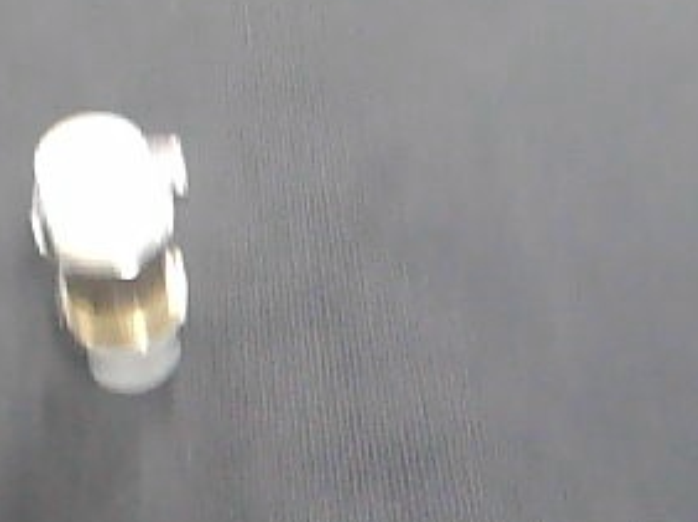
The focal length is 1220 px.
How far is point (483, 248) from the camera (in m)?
0.448
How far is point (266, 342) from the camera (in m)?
0.419
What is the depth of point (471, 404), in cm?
40.7
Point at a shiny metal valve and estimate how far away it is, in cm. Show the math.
Pixel: (107, 176)
Edge pixels: (44, 253), (180, 251)
Size in pixels = √((180 - 44)² + (253 - 251)²) = 136 px
Real size ≈ 4.2 cm
Depth = focal length × real size / size in pixels = 1220 × 4.2 / 136 = 37.7 cm
